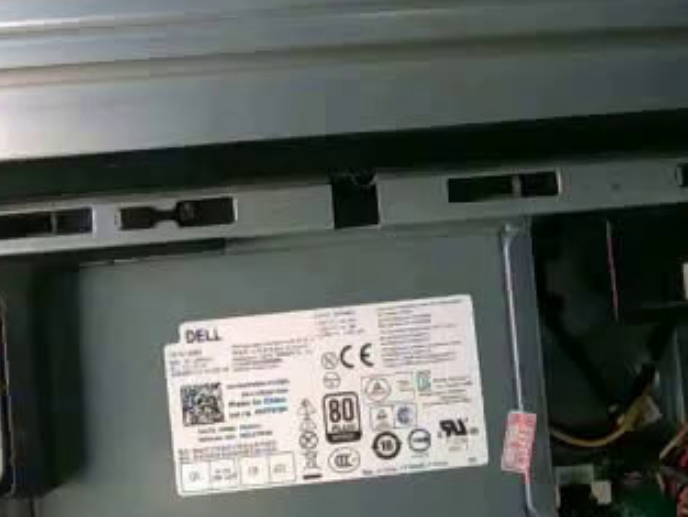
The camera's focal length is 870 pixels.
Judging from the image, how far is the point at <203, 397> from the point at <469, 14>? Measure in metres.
~0.24 m

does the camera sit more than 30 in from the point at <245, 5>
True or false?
false

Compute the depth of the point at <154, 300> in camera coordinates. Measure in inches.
I'd estimate 8 in.

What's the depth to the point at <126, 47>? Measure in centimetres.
It's 38 cm away.

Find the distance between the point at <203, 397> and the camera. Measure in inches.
About 8 in from the camera.

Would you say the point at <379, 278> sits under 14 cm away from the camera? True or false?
false

